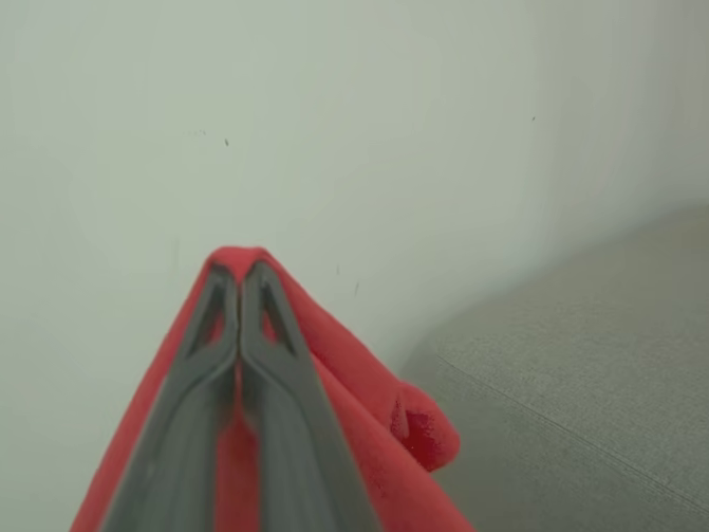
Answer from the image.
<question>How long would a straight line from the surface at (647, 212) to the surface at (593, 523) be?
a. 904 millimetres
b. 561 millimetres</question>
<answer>a</answer>
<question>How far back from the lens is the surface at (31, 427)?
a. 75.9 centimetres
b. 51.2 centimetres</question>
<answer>b</answer>
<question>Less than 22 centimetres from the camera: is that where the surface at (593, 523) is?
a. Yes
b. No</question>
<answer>b</answer>
